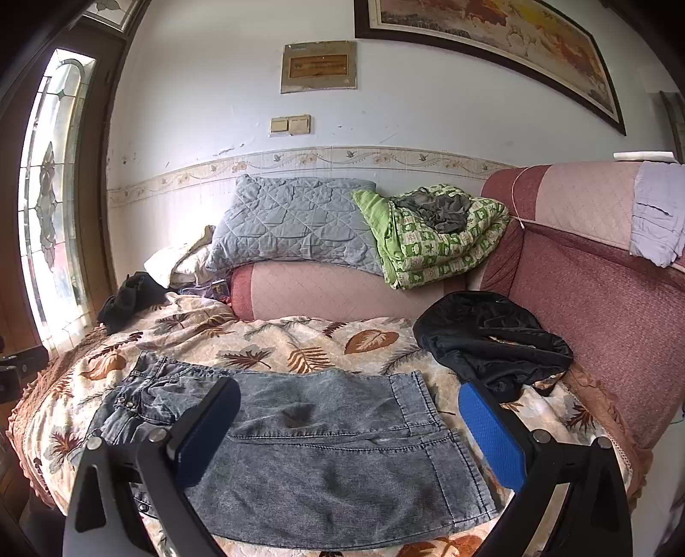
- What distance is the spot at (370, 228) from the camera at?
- Roughly 0.788 meters from the viewpoint.
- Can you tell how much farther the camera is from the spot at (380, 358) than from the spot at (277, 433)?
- Roughly 0.246 meters.
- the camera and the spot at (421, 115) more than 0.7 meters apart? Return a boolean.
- true
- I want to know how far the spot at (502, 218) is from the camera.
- Roughly 0.731 meters from the viewpoint.
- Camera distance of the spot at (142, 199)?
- Approximately 0.981 meters.
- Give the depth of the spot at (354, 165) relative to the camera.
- It's roughly 0.968 meters from the lens.
